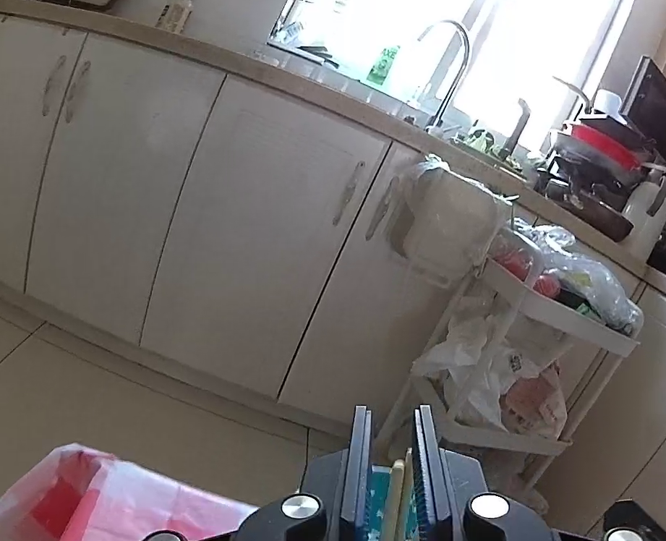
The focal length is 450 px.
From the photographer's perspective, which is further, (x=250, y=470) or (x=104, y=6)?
(x=104, y=6)

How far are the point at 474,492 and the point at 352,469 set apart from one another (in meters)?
0.027

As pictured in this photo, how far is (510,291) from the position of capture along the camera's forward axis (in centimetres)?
71.5

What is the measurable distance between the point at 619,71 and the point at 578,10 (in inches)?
11.38

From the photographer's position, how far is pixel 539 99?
4.573ft

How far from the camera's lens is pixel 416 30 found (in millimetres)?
1339

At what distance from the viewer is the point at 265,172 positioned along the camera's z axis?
2.925 ft

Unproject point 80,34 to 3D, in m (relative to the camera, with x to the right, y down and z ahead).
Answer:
(-0.575, -0.531, 0.776)

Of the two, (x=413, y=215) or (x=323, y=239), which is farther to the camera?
(x=323, y=239)

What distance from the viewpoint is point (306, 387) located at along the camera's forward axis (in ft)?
3.436

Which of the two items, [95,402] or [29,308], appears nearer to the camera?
[95,402]

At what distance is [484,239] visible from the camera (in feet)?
2.523

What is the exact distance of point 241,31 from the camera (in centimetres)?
125.2

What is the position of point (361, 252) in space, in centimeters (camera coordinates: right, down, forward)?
(5.9, -3.7, 93.7)

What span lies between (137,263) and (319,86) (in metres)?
0.551

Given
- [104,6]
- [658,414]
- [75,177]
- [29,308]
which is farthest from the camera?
[104,6]

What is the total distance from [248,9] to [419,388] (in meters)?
1.225

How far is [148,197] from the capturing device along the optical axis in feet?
2.962

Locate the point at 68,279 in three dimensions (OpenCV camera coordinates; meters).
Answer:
(-0.655, 0.009, 0.960)

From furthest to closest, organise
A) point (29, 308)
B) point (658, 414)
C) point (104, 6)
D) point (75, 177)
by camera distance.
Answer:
point (104, 6) → point (29, 308) → point (75, 177) → point (658, 414)

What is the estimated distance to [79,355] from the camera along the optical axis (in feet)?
3.198

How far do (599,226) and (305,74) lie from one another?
38.34 inches

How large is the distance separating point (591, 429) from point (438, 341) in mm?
492
